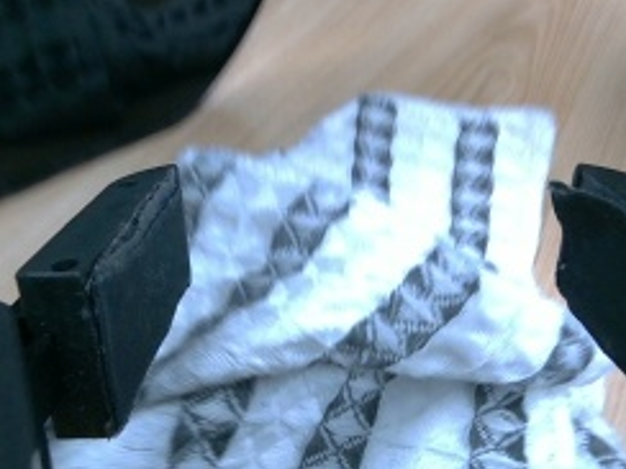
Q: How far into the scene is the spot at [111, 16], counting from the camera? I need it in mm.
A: About 144 mm.
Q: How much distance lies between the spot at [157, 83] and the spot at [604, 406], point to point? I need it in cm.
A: About 16.1 cm.
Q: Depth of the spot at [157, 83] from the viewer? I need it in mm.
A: About 171 mm.
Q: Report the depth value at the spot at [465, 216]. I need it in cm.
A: About 18.5 cm.
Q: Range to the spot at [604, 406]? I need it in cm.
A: About 15.5 cm.
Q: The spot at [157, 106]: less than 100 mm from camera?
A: Nope.
